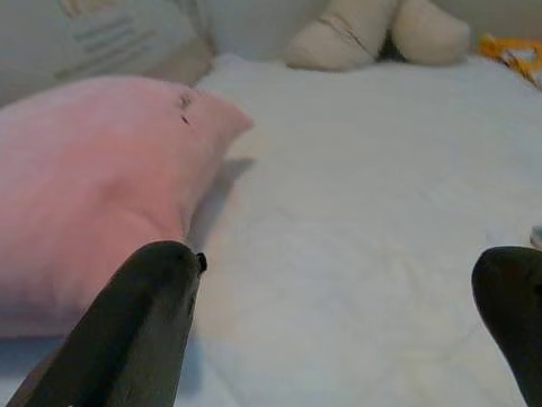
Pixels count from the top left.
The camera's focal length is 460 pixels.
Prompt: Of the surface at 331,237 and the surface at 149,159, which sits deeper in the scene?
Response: the surface at 331,237

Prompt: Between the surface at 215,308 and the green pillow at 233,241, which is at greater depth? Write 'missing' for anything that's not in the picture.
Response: missing

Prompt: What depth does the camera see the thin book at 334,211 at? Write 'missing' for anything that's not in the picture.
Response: missing

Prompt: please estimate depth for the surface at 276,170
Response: 25.5 inches

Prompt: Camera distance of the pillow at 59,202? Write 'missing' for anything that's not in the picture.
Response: 12.9 inches

